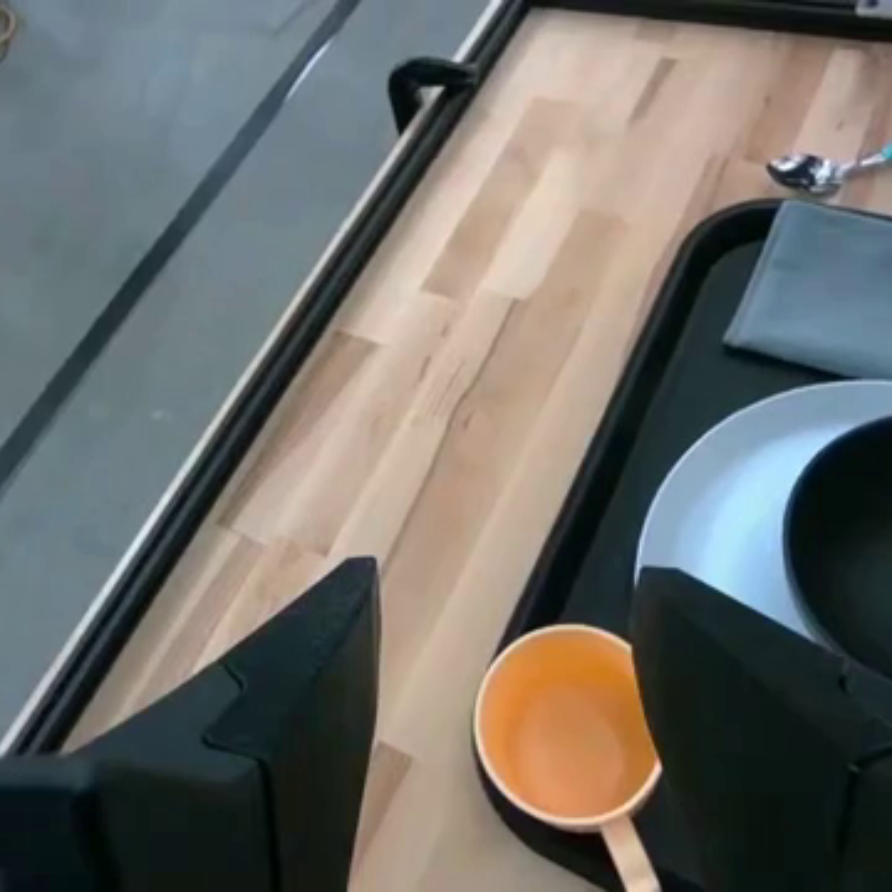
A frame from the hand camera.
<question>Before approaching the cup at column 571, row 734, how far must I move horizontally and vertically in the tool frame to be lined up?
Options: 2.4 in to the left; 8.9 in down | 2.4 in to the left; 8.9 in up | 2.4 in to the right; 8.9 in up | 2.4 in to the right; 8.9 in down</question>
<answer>2.4 in to the right; 8.9 in down</answer>
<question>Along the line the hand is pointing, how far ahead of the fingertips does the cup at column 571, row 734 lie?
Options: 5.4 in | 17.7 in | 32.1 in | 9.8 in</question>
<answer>9.8 in</answer>
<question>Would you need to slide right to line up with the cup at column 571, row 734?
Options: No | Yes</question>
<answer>Yes</answer>
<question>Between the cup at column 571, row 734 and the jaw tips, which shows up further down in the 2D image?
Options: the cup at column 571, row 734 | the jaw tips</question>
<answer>the cup at column 571, row 734</answer>
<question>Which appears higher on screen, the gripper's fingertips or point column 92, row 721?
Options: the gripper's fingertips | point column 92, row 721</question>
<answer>the gripper's fingertips</answer>
